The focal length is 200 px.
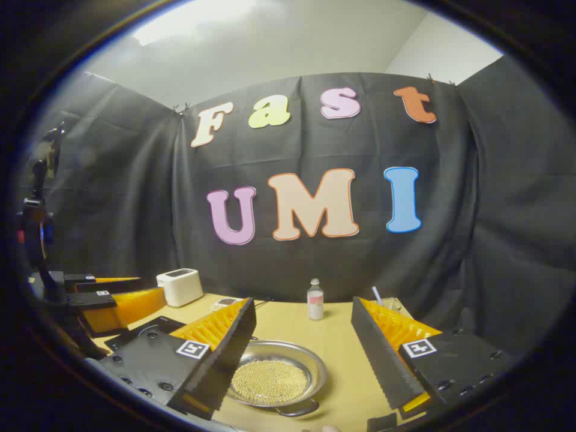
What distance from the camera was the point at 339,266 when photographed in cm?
80.0

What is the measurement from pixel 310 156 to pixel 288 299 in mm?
777

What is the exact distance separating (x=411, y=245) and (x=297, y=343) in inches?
25.33

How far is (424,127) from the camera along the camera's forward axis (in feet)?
2.17

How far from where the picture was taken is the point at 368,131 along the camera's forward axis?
2.445 ft

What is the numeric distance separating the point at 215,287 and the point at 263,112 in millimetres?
1111

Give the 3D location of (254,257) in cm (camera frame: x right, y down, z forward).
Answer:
(-16.3, 22.3, 90.3)

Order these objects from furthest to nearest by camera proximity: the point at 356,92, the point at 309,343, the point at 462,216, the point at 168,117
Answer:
the point at 168,117 → the point at 356,92 → the point at 462,216 → the point at 309,343

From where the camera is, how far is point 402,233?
722 millimetres

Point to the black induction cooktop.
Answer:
(130,336)

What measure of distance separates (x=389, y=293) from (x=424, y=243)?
0.31 meters

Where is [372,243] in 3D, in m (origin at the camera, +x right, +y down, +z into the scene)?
(0.361, 0.132, 0.759)

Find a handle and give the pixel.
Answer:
(295,410)

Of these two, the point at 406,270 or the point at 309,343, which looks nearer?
the point at 309,343

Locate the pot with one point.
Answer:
(274, 378)

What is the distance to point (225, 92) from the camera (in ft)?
3.24

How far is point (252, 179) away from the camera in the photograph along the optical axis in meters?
0.90

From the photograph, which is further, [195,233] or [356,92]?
[195,233]

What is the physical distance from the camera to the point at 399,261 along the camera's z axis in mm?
728

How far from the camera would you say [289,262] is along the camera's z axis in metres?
0.86
